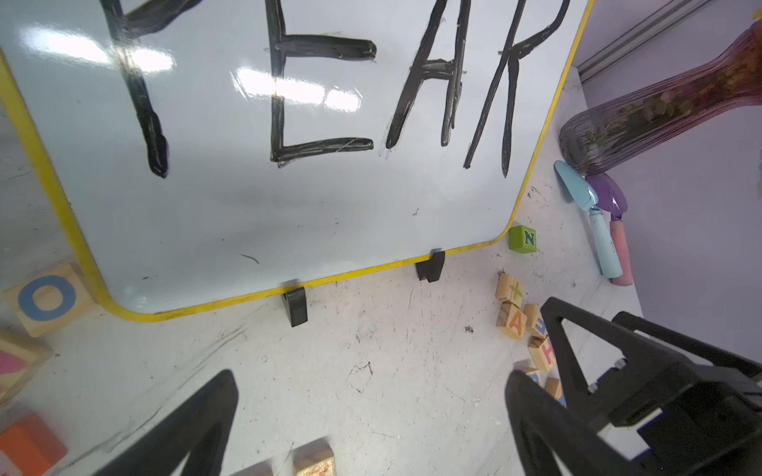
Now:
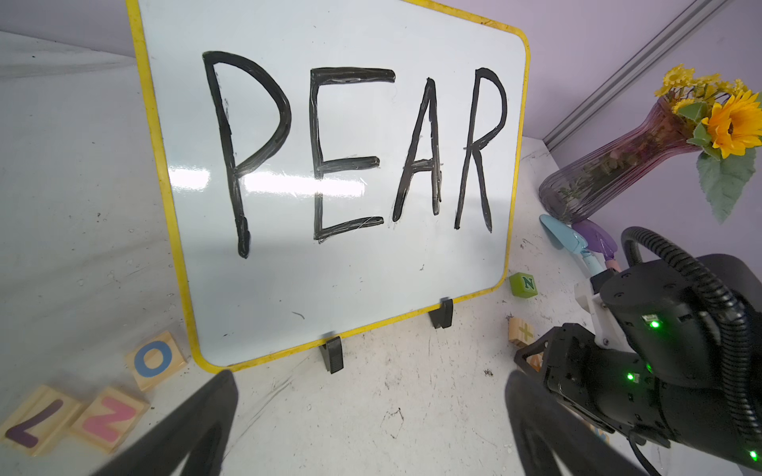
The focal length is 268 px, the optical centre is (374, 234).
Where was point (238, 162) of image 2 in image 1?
[128, 7]
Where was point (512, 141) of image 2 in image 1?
[563, 53]
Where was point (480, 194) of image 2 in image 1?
[504, 125]
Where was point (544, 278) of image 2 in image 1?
[544, 233]
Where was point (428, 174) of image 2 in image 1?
[443, 84]
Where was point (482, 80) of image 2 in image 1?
out of view
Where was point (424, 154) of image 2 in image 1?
[442, 50]
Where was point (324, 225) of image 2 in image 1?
[286, 141]
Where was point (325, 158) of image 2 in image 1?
[289, 30]
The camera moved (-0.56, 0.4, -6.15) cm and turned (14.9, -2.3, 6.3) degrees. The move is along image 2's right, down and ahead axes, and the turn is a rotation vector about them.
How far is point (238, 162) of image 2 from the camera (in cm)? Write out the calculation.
Match in image 1: (128, 7)
Lens distortion: small, but non-square pixels can throw off triangulation
Depth by eye: about 19.1 cm
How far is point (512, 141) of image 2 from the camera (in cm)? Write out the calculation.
Match in image 1: (563, 53)
Lens distortion: small, but non-square pixels can throw off triangulation
Depth by eye: about 31.3 cm
